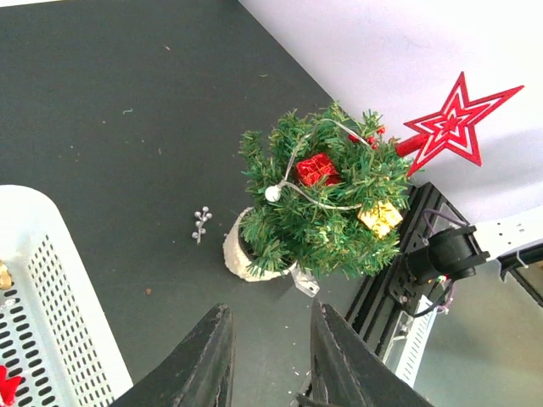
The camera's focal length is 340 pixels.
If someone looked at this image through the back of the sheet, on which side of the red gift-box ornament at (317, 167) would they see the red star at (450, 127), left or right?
left

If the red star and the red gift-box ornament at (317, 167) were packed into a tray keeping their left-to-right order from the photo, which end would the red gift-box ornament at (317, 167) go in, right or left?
left

